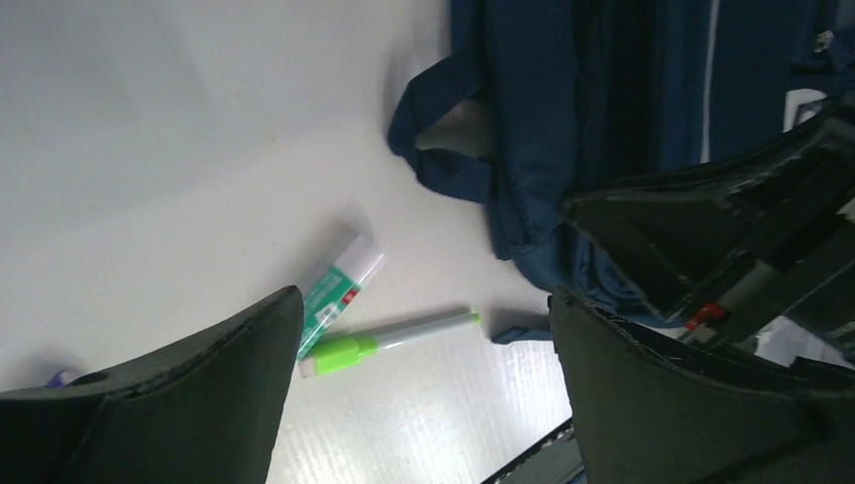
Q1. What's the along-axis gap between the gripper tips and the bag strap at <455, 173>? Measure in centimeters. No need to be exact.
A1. Estimated 9 centimeters.

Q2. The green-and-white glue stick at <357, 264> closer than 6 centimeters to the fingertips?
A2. No.

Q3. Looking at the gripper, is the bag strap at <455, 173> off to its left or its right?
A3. It's right for the bag strap at <455, 173>.

